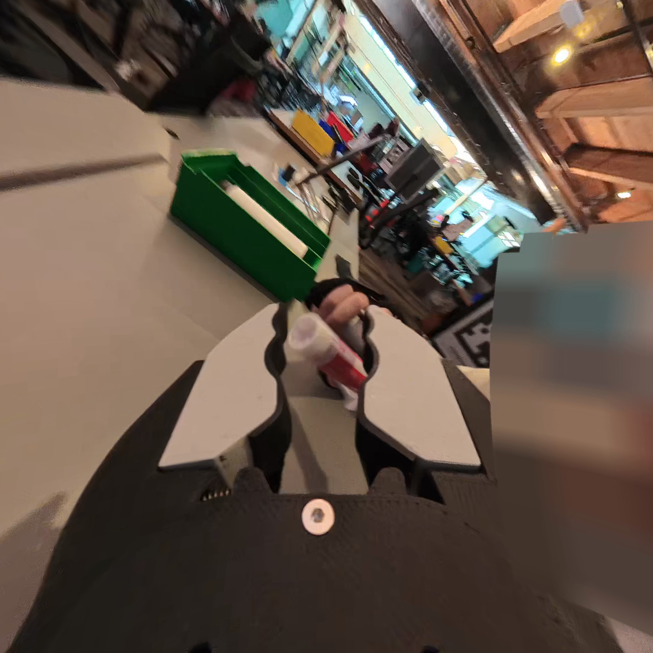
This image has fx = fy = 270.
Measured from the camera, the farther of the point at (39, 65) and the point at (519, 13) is the point at (519, 13).
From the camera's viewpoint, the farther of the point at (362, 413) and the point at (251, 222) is the point at (251, 222).
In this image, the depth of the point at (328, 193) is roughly 157.5 centimeters.
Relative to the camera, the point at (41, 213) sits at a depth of 32.2 centimeters.
